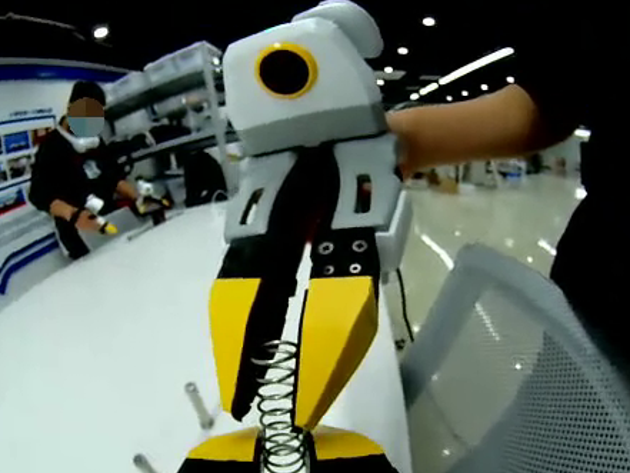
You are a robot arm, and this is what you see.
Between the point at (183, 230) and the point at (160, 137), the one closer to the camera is the point at (183, 230).
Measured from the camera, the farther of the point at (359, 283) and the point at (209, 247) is the point at (209, 247).
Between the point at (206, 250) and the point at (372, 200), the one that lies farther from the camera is the point at (206, 250).
